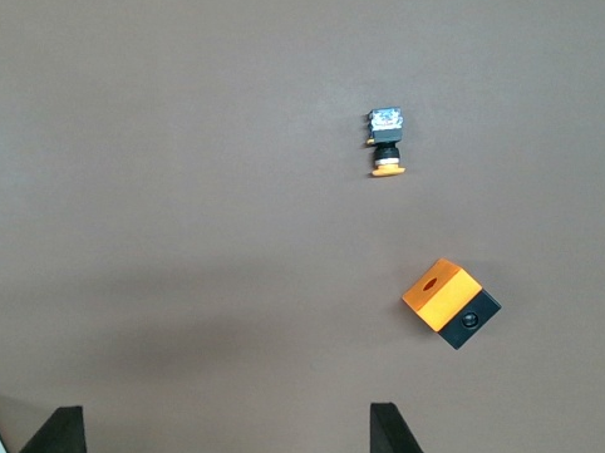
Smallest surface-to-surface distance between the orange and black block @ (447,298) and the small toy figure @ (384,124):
114 millimetres
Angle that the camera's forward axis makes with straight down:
6 degrees
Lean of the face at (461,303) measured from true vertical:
88 degrees
